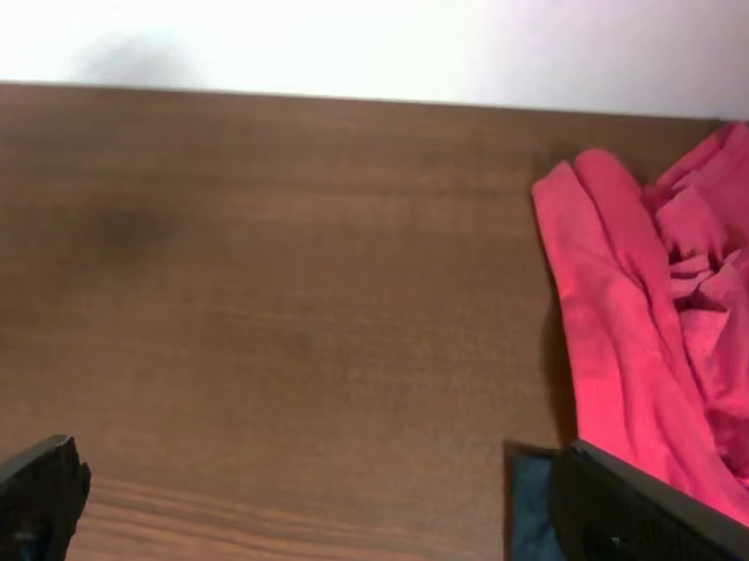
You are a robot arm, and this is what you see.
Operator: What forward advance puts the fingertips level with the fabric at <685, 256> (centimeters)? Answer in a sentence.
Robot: The along-axis distance from the fingertips to the fabric at <685, 256> works out to 30.7 cm.
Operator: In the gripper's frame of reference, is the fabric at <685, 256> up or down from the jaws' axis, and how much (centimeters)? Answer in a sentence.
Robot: The up/down move of the end effector in its own frame that lines it up with the fabric at <685, 256> is 8.0 cm down.
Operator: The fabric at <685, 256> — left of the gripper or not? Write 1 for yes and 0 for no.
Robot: 0
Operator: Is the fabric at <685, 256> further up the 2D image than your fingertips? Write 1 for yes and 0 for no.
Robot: 1.
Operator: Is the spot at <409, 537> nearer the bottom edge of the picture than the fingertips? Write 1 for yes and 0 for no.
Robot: 1.
